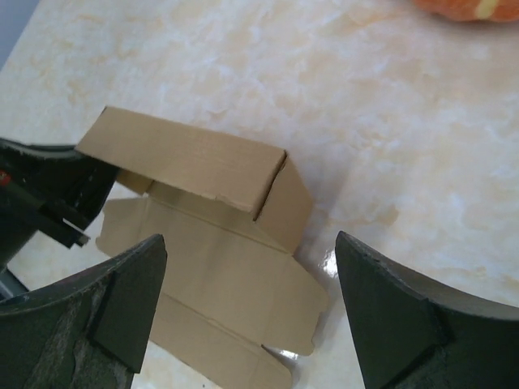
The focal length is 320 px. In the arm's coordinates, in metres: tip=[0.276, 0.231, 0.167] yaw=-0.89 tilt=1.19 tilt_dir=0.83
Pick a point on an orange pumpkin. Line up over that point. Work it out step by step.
Orange pumpkin: at (480, 14)
Going straight down, the gripper lands at: (313, 265)
Error right in the picture ≈ 0.149 m
Error up in the picture ≈ 0.181 m
Picture right, in the arm's axes = (cos(yaw), sin(yaw)) = (cos(-0.89), sin(-0.89)) = (0.629, -0.777)
Picture up, in the arm's axes = (-sin(yaw), cos(yaw)) = (0.777, 0.629)
Move = error right * picture right + error up * picture up = 0.149 * (0.629, -0.777) + 0.181 * (0.777, 0.629) = (0.234, -0.002) m
New position = tip + move = (0.276, 0.231) + (0.234, -0.002) = (0.510, 0.229) m
Distance to move = sqrt(0.234^2 + (-0.002)^2) = 0.234 m
Lined up to begin with (within 0.02 m)? 0.234 >= 0.02, so no
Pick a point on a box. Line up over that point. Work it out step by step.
Box: at (225, 198)
Going straight down, the gripper lands at: (313, 265)
Error right in the picture ≈ -0.033 m
Error up in the picture ≈ 0.034 m
Picture right, in the arm's axes = (cos(yaw), sin(yaw)) = (cos(-0.89), sin(-0.89)) = (0.629, -0.777)
Picture up, in the arm's axes = (-sin(yaw), cos(yaw)) = (0.777, 0.629)
Move = error right * picture right + error up * picture up = -0.033 * (0.629, -0.777) + 0.034 * (0.777, 0.629) = (0.006, 0.047) m
New position = tip + move = (0.276, 0.231) + (0.006, 0.047) = (0.282, 0.278) m
Distance to move = sqrt(0.006^2 + 0.047^2) = 0.047 m
Lined up to begin with (within 0.02 m)? 0.047 >= 0.02, so no
